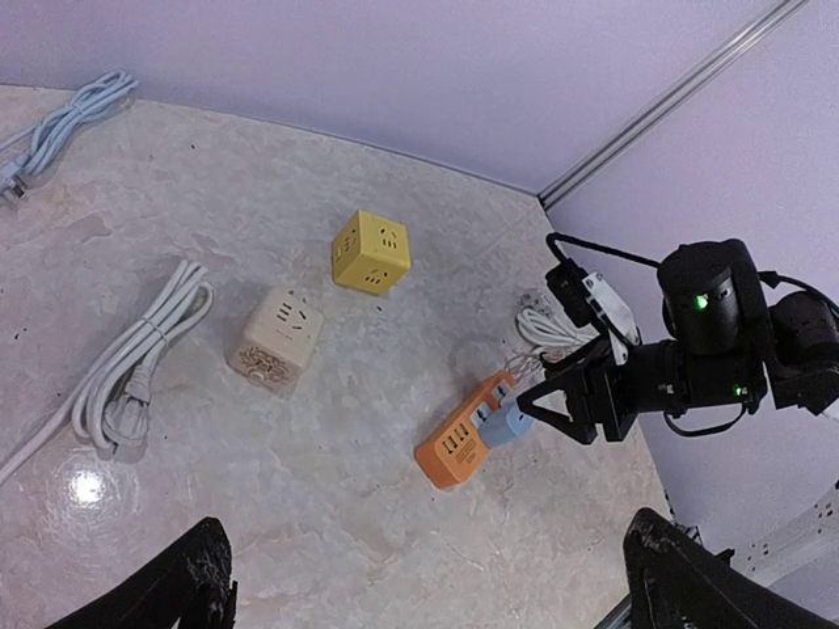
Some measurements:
<question>Suppose something hits the white plug at 272,350 on the side opposite the orange power strip at 452,452. Does the white plug at 272,350 move left or right in the image?</question>
<answer>right</answer>
<question>When the white plug at 272,350 is dragged toward the photo's centre, which side of it trails, left or right?</question>
<answer>left</answer>
